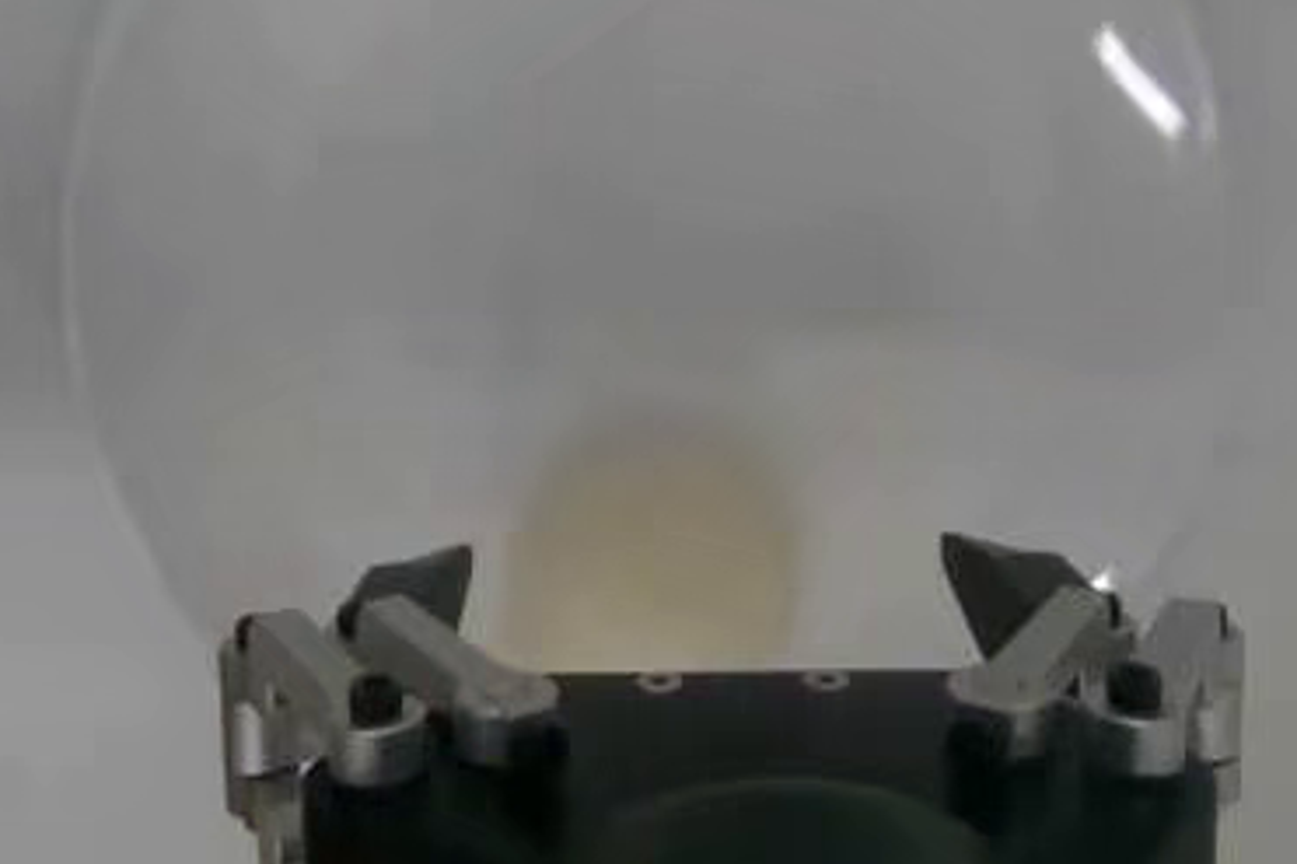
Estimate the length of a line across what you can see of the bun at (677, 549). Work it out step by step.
True size ≈ 8.7 cm
Edges: (493, 556), (797, 545)
Size in pixels = √((797 - 493)² + (556 - 545)²) = 304 px
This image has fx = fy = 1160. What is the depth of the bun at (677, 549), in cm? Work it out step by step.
Distance from the camera = focal length · true size / size in pixels = 1160 · 8.7 / 304 = 33.2 cm
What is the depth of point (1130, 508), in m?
0.350
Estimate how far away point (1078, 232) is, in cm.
34.0
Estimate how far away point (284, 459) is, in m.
0.291
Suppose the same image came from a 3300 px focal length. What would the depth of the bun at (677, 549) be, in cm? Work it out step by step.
Distance from the camera = focal length · true size / size in pixels = 3300 · 8.7 / 304 = 94.4 cm
